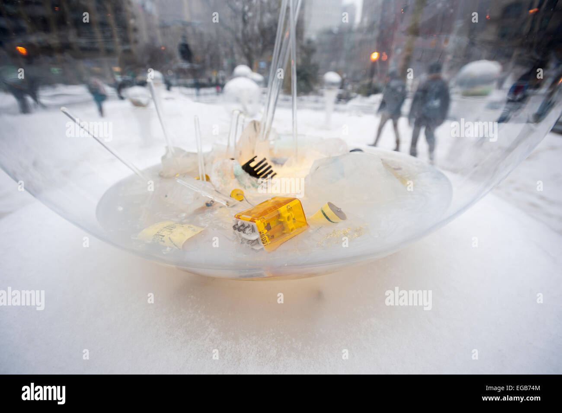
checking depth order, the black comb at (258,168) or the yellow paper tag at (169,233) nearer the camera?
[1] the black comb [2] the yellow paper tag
[2]
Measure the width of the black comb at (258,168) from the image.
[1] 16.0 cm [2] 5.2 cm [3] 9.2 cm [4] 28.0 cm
[2]
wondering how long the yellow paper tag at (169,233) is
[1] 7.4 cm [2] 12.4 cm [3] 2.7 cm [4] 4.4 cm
[2]
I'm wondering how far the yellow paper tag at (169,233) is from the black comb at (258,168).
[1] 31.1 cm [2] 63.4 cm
[1]
